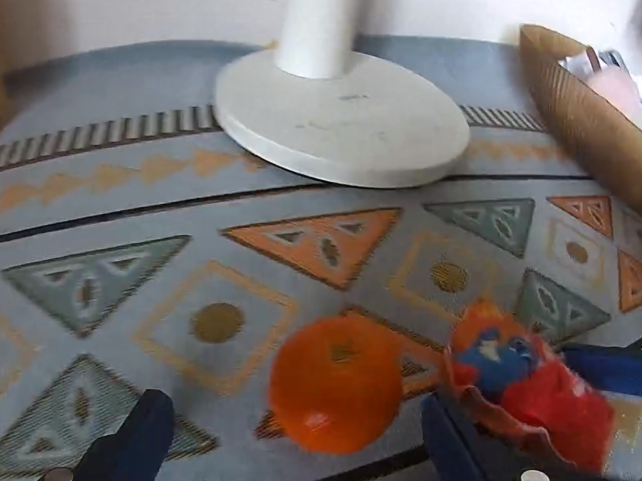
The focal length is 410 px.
Which side should I shove the brown bowl at x=626, y=155 from, right or left, so it slides out of the frame across the more distant side edge?
A) right
B) left
A)
Would tapping the brown bowl at x=626, y=155 from the right move it closer to the middle of the image?
A) yes
B) no
A)
